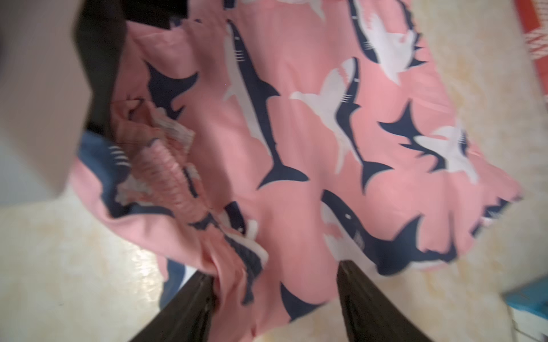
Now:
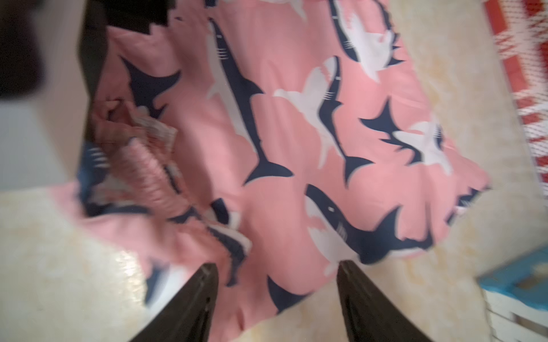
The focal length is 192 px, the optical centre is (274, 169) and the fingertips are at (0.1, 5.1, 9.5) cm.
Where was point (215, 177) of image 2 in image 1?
[230, 179]
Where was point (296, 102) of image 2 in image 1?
[313, 104]
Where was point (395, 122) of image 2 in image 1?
[416, 126]
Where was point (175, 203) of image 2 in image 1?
[195, 208]
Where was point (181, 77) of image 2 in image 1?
[199, 78]
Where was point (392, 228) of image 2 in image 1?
[413, 239]
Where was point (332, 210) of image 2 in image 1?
[349, 218]
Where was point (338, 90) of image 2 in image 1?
[356, 93]
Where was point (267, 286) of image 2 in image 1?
[280, 294]
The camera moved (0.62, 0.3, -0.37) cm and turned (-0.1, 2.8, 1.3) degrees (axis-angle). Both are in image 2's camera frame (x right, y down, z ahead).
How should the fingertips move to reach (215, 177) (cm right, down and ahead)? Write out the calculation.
Match in image 1: (230, 179)
Lens distortion: small
Without the rotation = (230, 179) rotated by (0.1, -2.8, -1.3) degrees = (220, 180)
Shift in x = 220 - 215 = 5 px, too small to triangulate
Estimated depth ≈ 18.2 cm
Right of the camera = (x - centre x) * depth / focal length = (215 - 274) * 18.2 / 192 = -5.6 cm
Down from the camera = (y - centre y) * depth / focal length = (177 - 169) * 18.2 / 192 = 0.8 cm
From the fingertips = (right, down, depth) - fingertips = (-5.6, 0.8, 18.2) - (0.1, 5.1, 9.5) = (-5.7, -4.3, 8.7) cm
Between the fingers? no
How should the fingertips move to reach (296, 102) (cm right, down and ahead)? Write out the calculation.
Match in image 1: (313, 104)
Lens distortion: small
Without the rotation = (313, 104) rotated by (0.1, -2.8, -1.3) degrees = (302, 103)
Shift in x = 302 - 296 = 6 px, too small to triangulate
Estimated depth ≈ 21.6 cm
Right of the camera ≈ 2.5 cm
Down from the camera ≈ -7.0 cm
From the fingertips = (right, down, depth) - fingertips = (2.5, -7.0, 21.6) - (0.1, 5.1, 9.5) = (2.4, -12.1, 12.1) cm
Between the fingers? no
